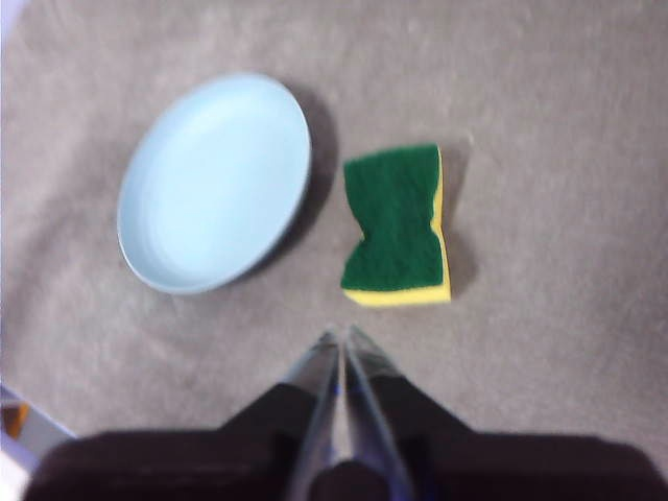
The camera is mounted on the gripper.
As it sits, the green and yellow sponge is 37 mm tall.
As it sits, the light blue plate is 23 mm tall.
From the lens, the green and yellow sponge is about 306 mm away.
